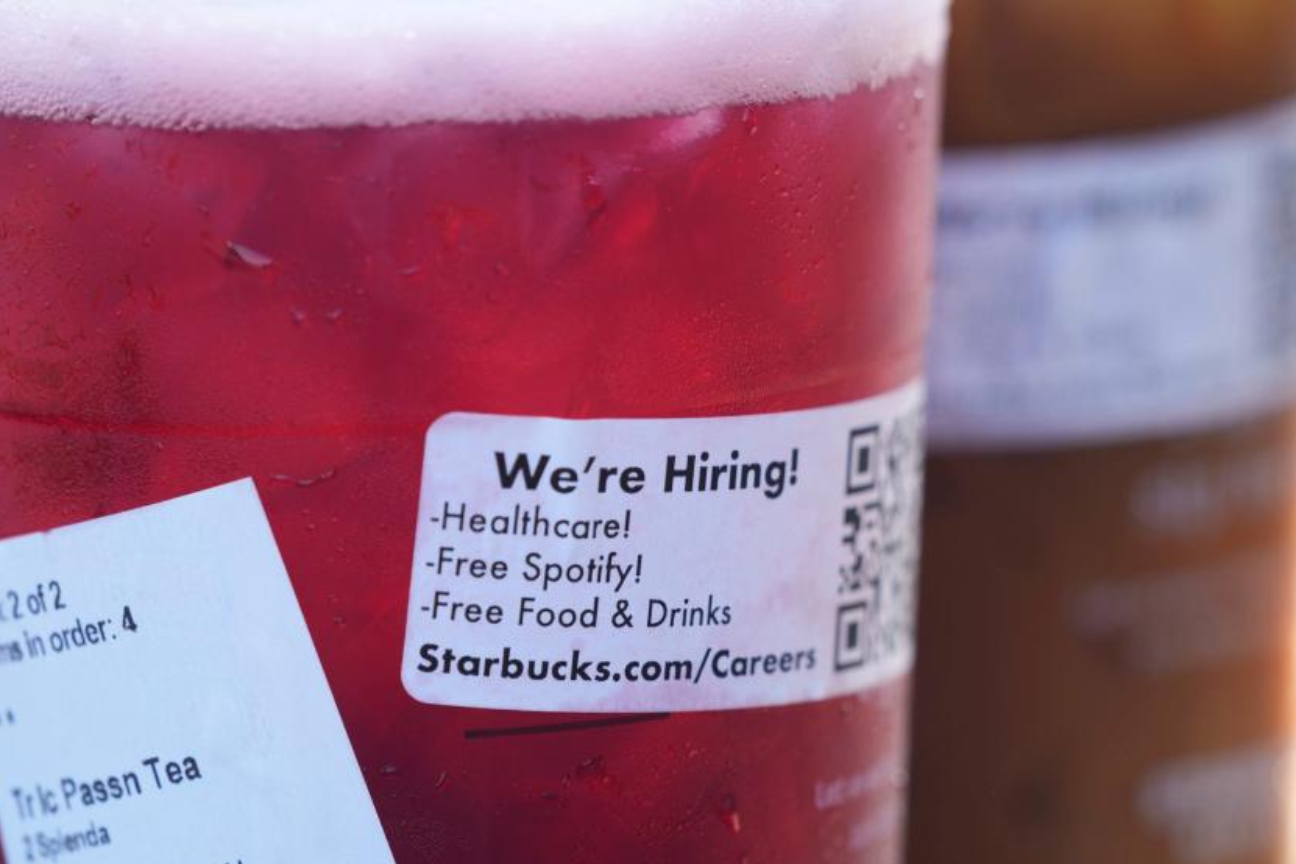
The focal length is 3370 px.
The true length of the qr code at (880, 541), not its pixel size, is 2.1 cm.
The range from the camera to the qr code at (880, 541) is 28.5 cm.
